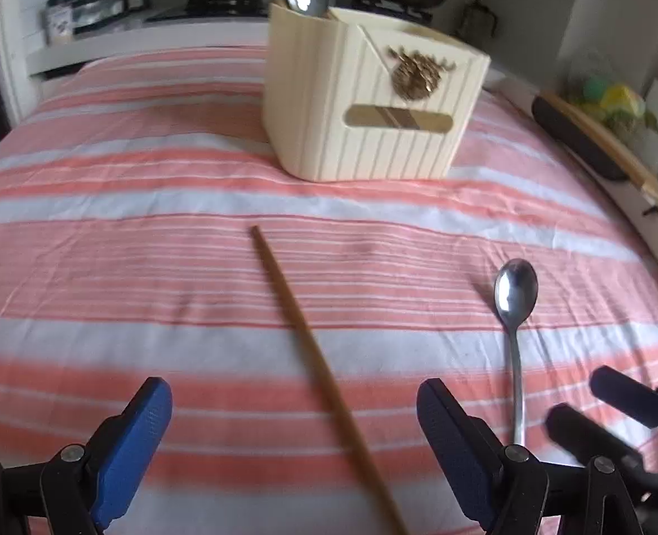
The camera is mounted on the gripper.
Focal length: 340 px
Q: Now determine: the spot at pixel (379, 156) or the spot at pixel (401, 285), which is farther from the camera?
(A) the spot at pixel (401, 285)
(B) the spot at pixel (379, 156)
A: (B) the spot at pixel (379, 156)
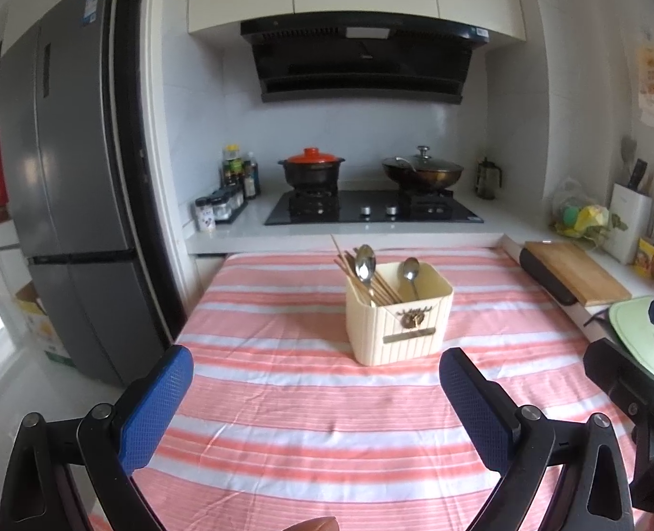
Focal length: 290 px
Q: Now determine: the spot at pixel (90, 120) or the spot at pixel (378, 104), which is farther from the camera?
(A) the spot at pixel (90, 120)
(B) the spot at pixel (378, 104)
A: (B) the spot at pixel (378, 104)
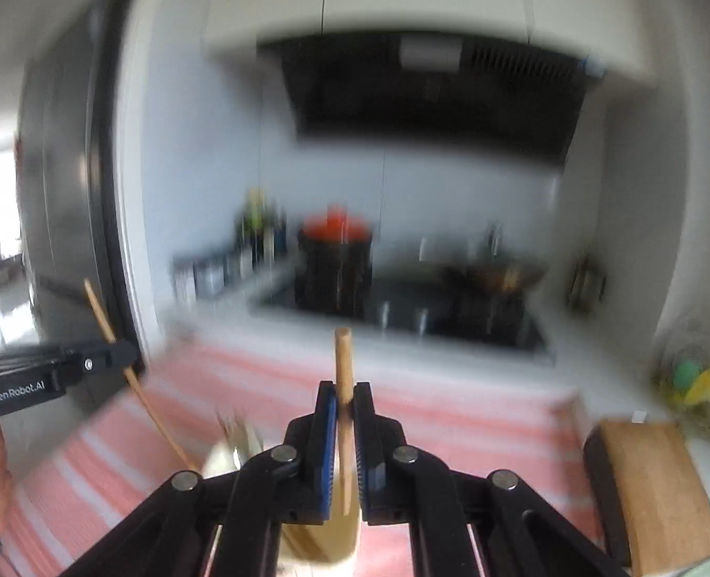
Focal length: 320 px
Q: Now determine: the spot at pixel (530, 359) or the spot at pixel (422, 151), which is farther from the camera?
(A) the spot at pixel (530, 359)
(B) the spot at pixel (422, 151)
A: (B) the spot at pixel (422, 151)
